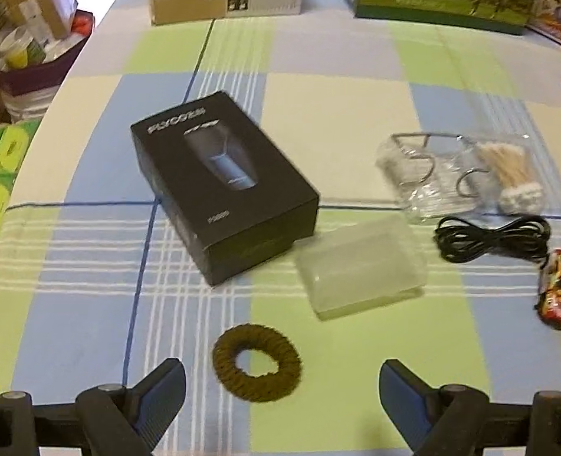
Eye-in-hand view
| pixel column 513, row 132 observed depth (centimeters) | 40 |
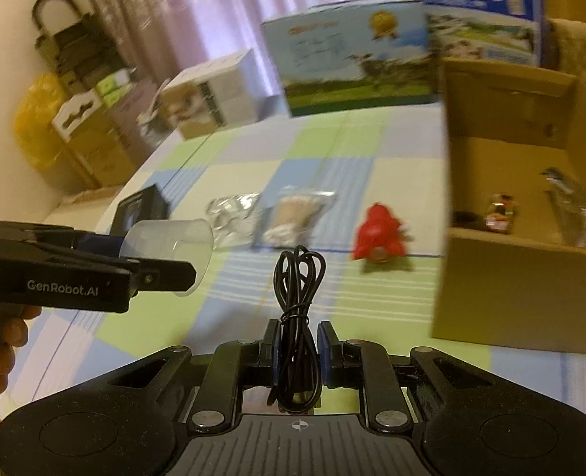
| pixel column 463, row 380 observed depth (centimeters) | 7 |
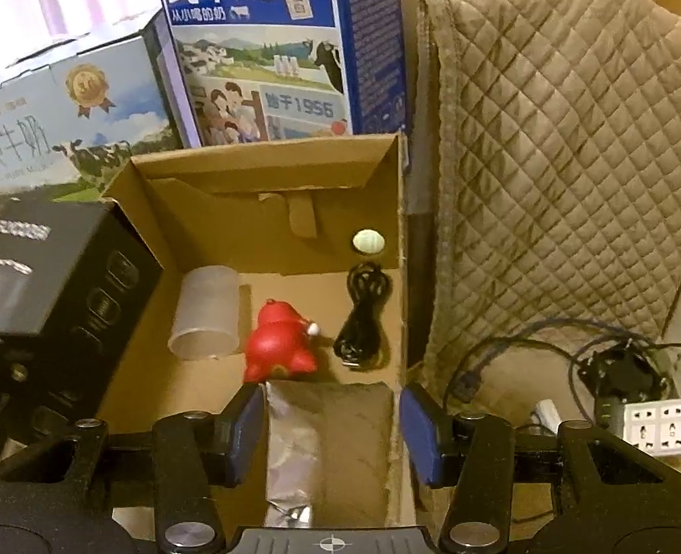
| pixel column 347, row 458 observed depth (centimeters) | 25 |
